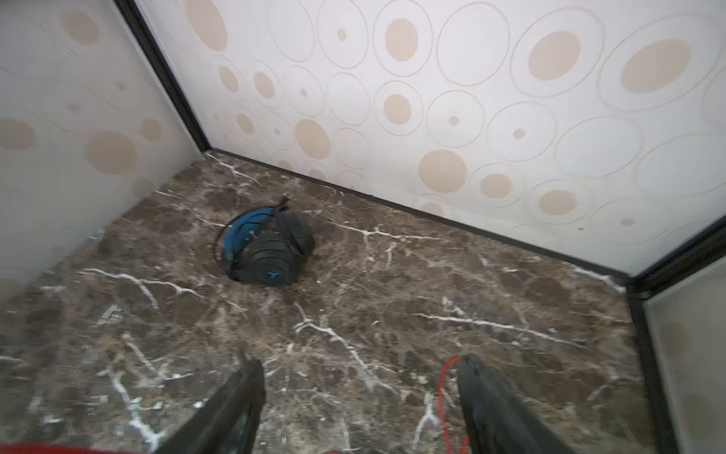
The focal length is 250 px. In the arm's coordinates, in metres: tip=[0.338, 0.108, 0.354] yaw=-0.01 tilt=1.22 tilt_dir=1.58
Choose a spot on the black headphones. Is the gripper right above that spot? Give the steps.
Black headphones: pixel (270, 252)
Going straight down, the gripper lands at: (370, 446)
Offset right in the image ≈ -0.164 m
Offset up in the image ≈ 0.240 m
Image right, in the arm's axes = (cos(yaw), sin(yaw)) = (cos(-0.01), sin(-0.01)) = (1.000, -0.010)
Image up, in the arm's axes = (-sin(yaw), cos(yaw)) = (0.010, 1.000)
Move = offset right × image right + offset up × image up = -0.164 × (1.000, -0.010) + 0.240 × (0.010, 1.000) = (-0.162, 0.242) m
Goal = tip + move = (0.338, 0.108) + (-0.162, 0.242) = (0.176, 0.350) m
Distance to move = √((-0.162)² + 0.242²) = 0.291 m
Lined up (within 0.02 m)? 0.291 ≥ 0.02, so no
